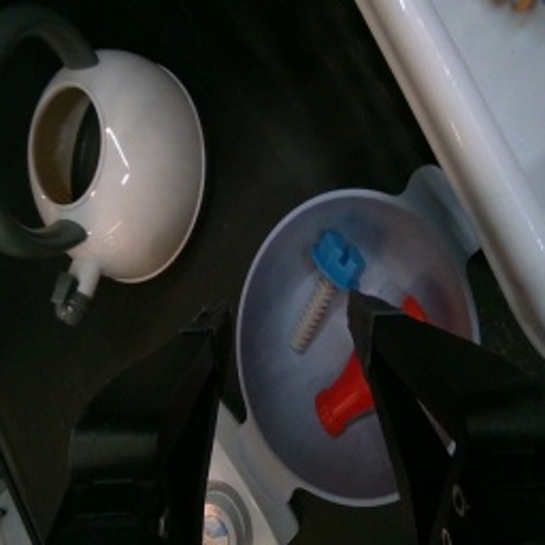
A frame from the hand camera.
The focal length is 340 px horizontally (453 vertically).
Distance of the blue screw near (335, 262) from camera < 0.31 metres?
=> yes
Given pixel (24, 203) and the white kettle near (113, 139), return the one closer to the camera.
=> white kettle near (113, 139)
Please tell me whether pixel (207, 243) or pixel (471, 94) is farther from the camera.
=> pixel (207, 243)
